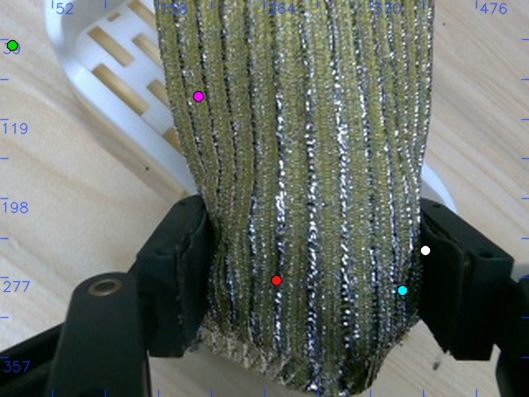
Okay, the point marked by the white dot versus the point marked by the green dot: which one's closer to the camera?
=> The point marked by the white dot.
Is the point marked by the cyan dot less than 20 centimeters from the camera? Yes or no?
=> Yes.
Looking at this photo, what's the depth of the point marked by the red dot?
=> 7 centimeters.
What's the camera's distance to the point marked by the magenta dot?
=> 7 centimeters.
